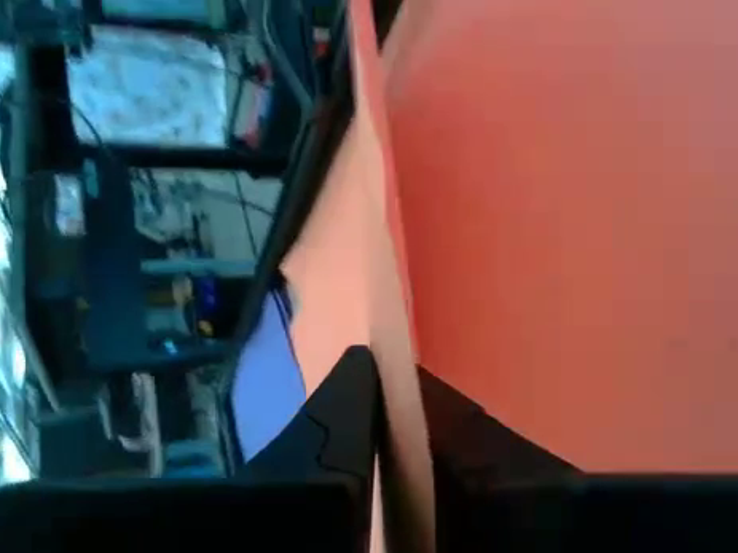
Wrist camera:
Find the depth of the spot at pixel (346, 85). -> Around 25.5 centimeters.
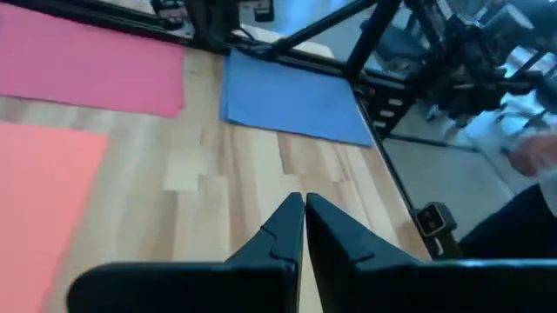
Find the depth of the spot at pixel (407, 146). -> Around 204.1 centimeters.
